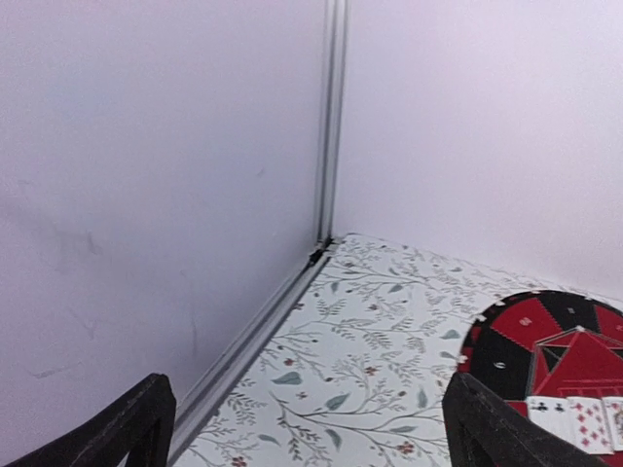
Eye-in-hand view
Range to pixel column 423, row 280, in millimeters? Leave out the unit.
514
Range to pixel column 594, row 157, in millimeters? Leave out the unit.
392
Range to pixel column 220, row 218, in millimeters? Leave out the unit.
364
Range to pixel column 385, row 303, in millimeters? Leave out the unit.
466
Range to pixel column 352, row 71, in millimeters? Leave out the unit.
510
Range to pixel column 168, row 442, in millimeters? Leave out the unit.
85
